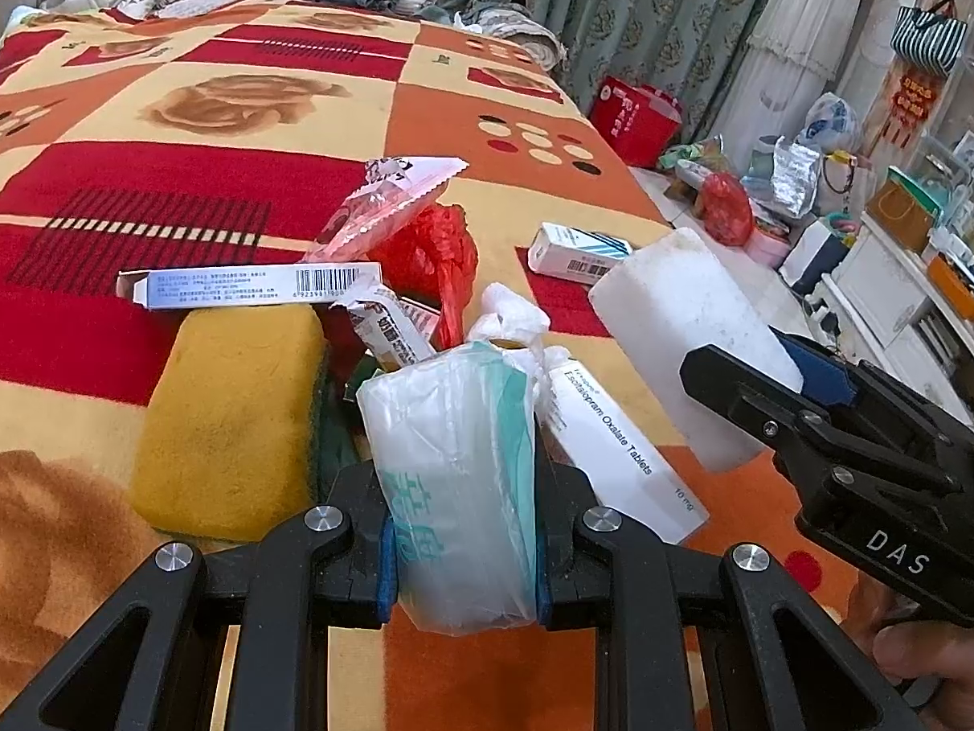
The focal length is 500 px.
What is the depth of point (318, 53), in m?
0.64
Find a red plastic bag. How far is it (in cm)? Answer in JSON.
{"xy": [723, 202], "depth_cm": 181.8}
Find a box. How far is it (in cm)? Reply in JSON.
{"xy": [562, 252], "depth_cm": 33.1}
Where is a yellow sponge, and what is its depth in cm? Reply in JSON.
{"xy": [223, 456], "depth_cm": 14.7}
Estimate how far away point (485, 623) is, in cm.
7.8
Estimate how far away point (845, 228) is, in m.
1.58
